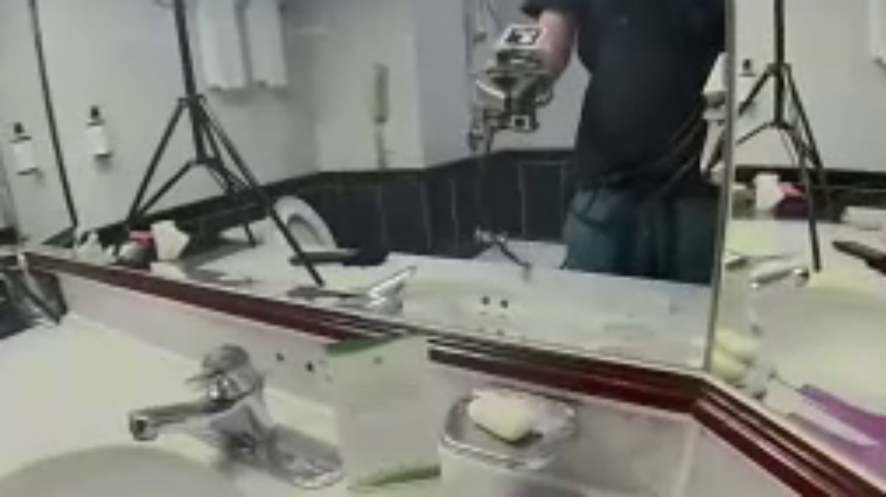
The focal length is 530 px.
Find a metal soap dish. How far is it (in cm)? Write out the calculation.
Pixel: (551, 418)
Edges: (451, 412), (570, 442)
Apparent size = sqrt((570 - 451)**2 + (442 - 412)**2) = 123 px
Real size ~ 10.4 cm
Depth = focal length * real size / apparent size = 530 * 10.4 / 123 = 44.8 cm
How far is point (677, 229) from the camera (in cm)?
95.9
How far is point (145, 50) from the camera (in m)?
1.601
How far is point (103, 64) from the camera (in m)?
1.491
